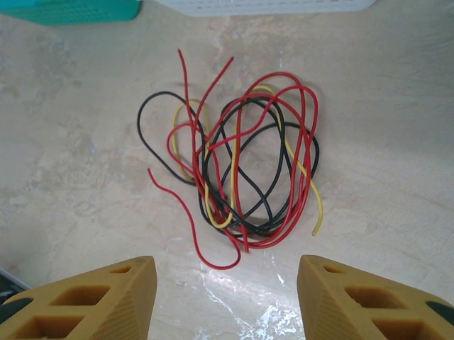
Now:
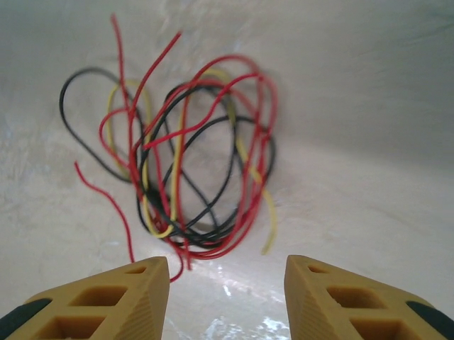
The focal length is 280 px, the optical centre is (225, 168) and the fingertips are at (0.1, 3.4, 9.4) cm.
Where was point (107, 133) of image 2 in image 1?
[173, 144]
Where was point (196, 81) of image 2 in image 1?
[247, 96]
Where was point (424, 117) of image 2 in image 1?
out of view
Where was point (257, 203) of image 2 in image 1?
[305, 197]
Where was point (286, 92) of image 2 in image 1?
[326, 99]
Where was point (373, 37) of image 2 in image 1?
[403, 45]
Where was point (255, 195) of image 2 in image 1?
[303, 189]
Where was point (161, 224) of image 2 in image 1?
[220, 217]
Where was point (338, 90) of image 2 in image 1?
[373, 93]
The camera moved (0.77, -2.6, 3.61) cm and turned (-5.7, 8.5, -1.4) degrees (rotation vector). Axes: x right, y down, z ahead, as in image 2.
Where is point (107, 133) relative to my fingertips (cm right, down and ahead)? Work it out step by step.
Same point in image 1: (173, 144)
Lens distortion: small
Without the rotation = (173, 144) rotated by (5.7, -8.5, 1.4) degrees = (128, 112)
Disparity in x = 128 - 107 = 21 px
Pixels from centre = 128 - 225 = -97 px
Depth = (focal length * move right - pixels from centre * move ahead) / disparity = (280 * 0.77 - (-97) * 3.61) / 21 = (215.6 - (-350.17)) / 21 = 565.77 / 21 = 26.9 cm
Right of the camera = (x - centre x) * depth / focal length = (107 - 225) * 26.9 / 280 = -11.3 cm
Down from the camera = (y - centre y) * depth / focal length = (133 - 168) * 26.9 / 280 = -3.4 cm
Offset = (right, down, depth) - fingertips = (-11.3, -3.4, 26.9) - (0.1, 3.4, 9.4) = (-11.4, -6.8, 17.5) cm
Between the fingers? no
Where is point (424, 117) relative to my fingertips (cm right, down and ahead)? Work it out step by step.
Same point in image 1: out of view, so can't triangulate
Estimated depth ~ 18.9 cm
Right of the camera ~ 13.6 cm
Down from the camera ~ -3.5 cm
Offset = (right, down, depth) - fingertips = (13.6, -3.5, 18.9) - (0.1, 3.4, 9.4) = (13.5, -6.9, 9.5) cm
Between the fingers? no
